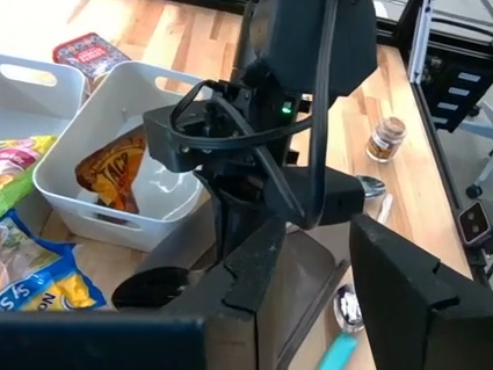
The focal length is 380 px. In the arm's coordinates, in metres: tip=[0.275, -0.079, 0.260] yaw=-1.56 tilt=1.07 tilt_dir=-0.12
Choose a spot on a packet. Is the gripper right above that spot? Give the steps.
Packet: at (108, 168)
Spot straight below the gripper: below the image
Error right in the image ~ -0.125 m
Error up in the image ~ 0.151 m
Image right, in the arm's axes = (cos(yaw), sin(yaw)) = (cos(-1.56), sin(-1.56)) = (0.011, -1.000)
Image up, in the arm's axes = (-sin(yaw), cos(yaw)) = (1.000, 0.011)
Move = error right * image right + error up * image up = -0.125 * (0.011, -1.000) + 0.151 * (1.000, 0.011) = (0.150, 0.127) m
Goal = tip + move = (0.275, -0.079) + (0.150, 0.127) = (0.425, 0.048) m
Distance to move = sqrt(0.150**2 + 0.127**2) = 0.197 m
Lined up (within 0.02 m)? 0.197 >= 0.02, so no
